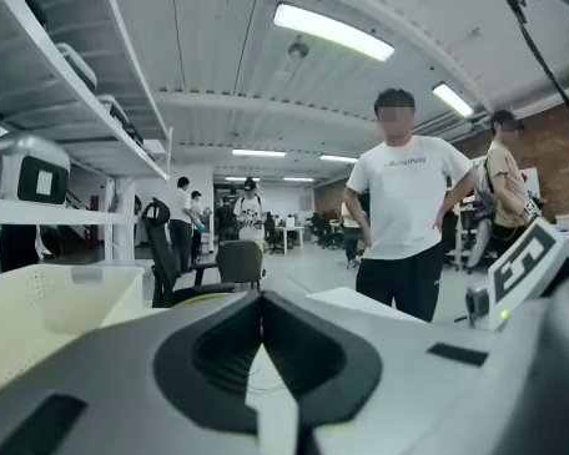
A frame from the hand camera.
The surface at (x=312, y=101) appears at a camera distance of 2603 millimeters.
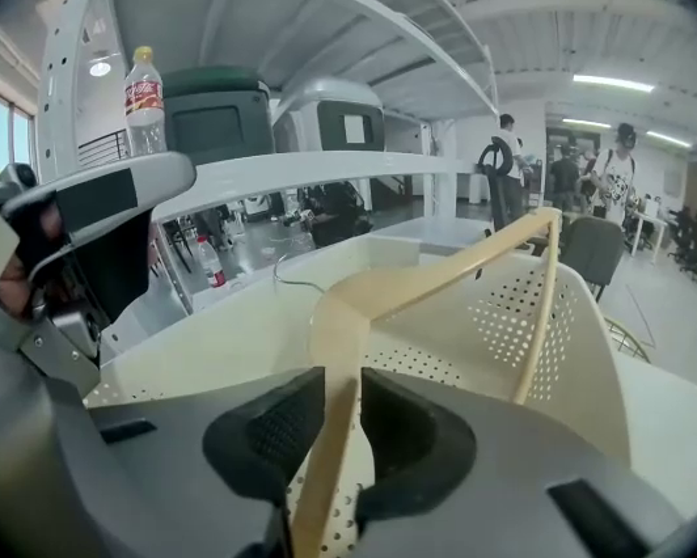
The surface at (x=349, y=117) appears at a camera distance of 437 millimeters.
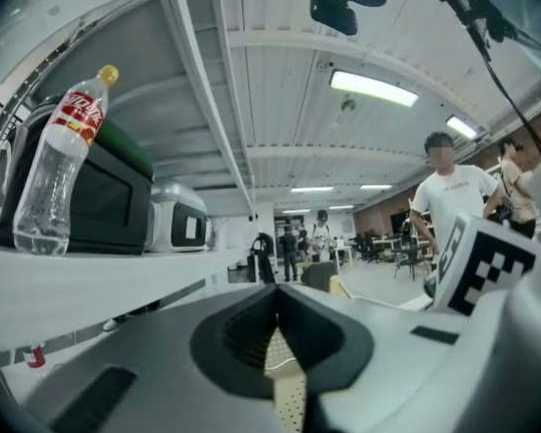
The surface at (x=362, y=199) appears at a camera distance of 4510 millimeters.
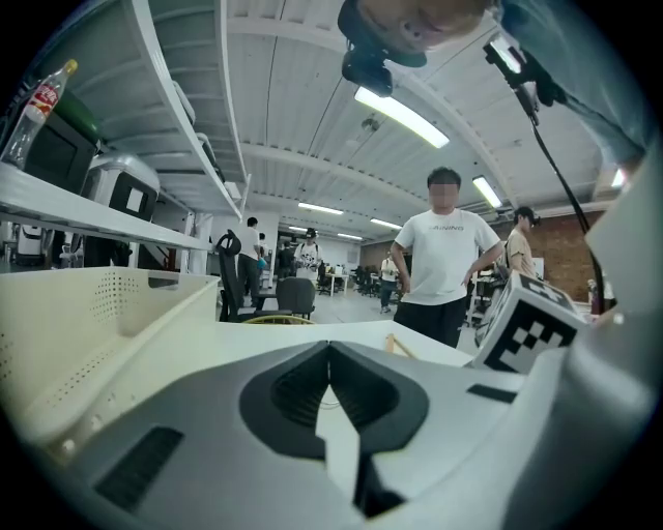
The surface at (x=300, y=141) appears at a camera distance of 1998 millimeters.
